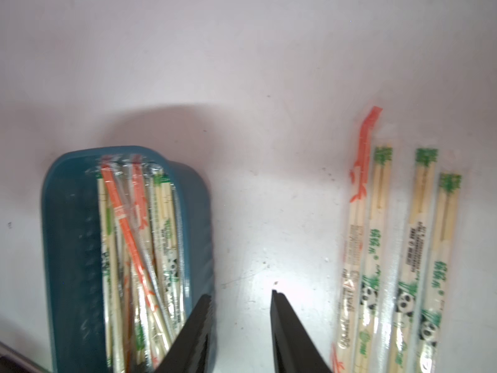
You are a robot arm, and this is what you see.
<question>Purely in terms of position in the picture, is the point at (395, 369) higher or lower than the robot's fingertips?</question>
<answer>Lower</answer>
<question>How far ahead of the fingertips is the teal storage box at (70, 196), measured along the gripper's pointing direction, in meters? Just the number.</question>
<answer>0.129</answer>
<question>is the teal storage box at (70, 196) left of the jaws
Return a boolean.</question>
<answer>True</answer>
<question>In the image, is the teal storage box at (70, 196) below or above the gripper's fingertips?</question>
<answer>Above</answer>
